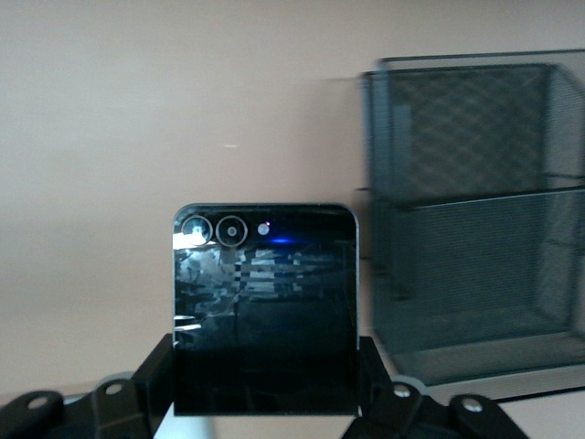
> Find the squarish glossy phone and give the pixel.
<265, 292>
